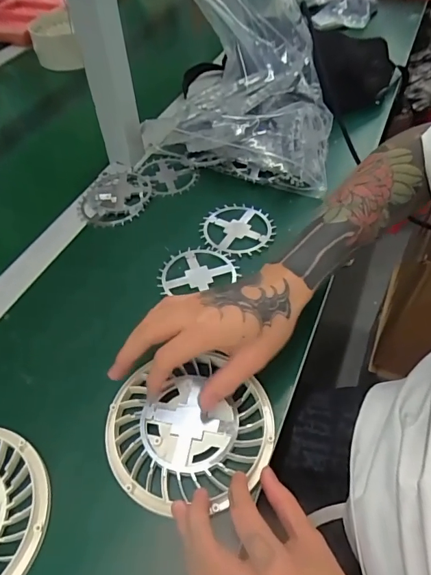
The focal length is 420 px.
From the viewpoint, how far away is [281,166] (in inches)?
19.46

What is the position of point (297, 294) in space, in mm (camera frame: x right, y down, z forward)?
(65, 5, 332)

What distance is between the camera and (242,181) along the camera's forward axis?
1.796 ft

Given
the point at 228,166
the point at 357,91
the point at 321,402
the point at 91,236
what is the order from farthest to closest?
the point at 357,91, the point at 228,166, the point at 91,236, the point at 321,402

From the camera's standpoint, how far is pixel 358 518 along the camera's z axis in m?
0.37

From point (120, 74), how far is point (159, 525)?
1.558 ft

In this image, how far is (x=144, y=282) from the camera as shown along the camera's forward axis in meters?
0.45

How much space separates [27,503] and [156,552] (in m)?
0.10

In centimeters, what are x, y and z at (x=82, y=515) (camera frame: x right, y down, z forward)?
(-10.1, 17.3, 31.6)

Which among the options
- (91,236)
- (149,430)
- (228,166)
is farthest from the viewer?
(228,166)

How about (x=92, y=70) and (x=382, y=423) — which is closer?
(x=382, y=423)

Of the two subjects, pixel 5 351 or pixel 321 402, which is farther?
pixel 321 402

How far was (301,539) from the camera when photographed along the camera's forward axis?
27.8cm

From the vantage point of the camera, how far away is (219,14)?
1.684ft

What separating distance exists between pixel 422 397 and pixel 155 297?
28.5 cm

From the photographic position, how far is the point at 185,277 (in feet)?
1.46

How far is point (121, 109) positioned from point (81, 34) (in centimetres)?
10.1

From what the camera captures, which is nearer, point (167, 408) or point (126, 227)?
point (167, 408)

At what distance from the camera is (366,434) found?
1.376 feet

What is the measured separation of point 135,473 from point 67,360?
135 mm

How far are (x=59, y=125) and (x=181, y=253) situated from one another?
19.55 inches

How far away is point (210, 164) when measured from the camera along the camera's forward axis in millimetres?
561

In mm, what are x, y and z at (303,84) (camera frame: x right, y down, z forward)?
(113, -260, 532)
